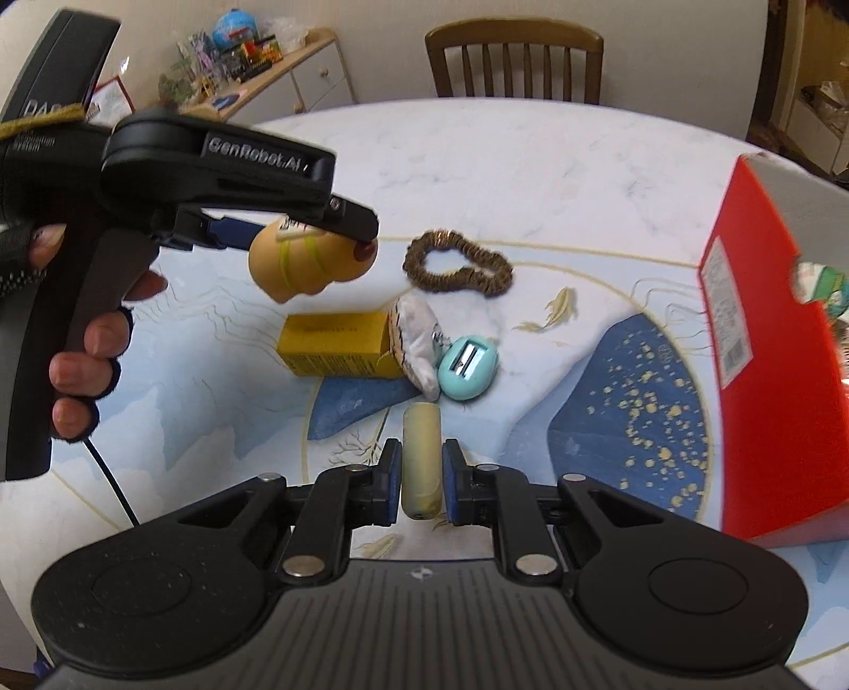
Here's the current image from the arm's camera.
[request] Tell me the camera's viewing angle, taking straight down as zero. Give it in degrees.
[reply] Approximately 35°.
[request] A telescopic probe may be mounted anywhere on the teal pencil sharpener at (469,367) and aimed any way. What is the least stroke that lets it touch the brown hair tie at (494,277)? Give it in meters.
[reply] Approximately 0.05 metres.
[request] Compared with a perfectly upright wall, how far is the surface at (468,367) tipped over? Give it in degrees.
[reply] Approximately 81°.
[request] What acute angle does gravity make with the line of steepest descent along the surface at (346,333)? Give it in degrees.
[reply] Approximately 87°.
